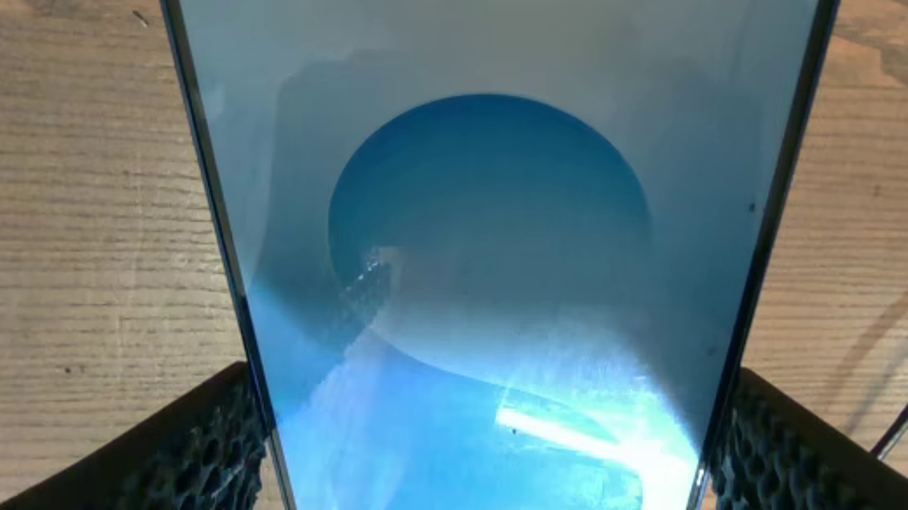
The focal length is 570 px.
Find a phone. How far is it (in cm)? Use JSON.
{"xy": [498, 63], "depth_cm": 6.5}
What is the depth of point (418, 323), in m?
0.08
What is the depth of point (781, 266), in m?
0.20
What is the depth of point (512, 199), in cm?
7.2
